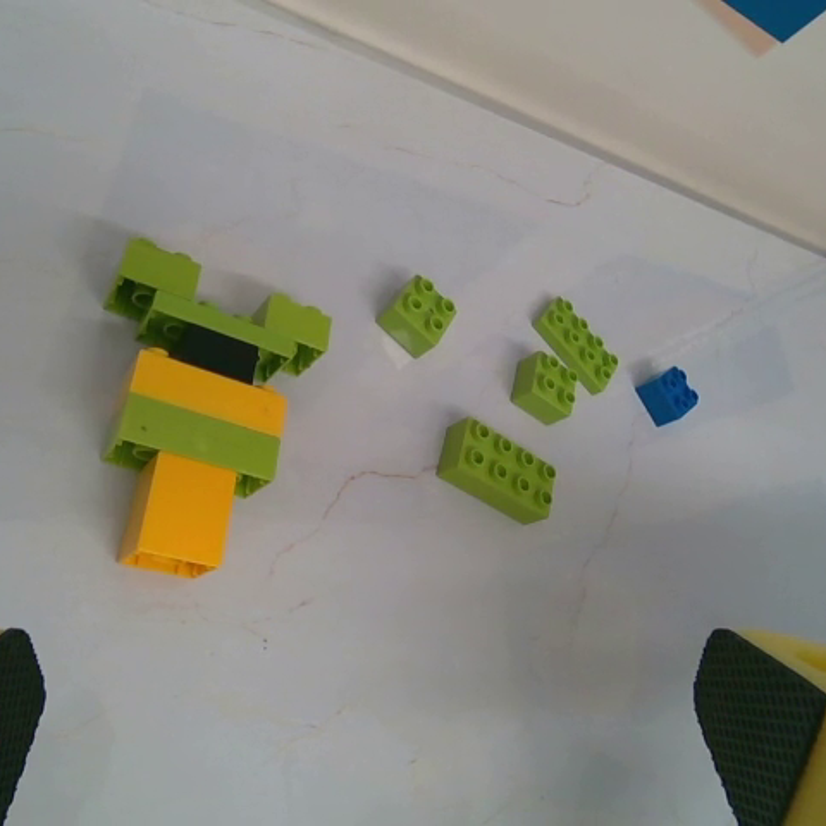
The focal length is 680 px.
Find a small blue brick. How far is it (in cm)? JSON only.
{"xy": [668, 396], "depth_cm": 45.9}
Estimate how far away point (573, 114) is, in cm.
55.9
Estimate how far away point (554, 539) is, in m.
0.38
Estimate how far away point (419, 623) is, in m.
0.32
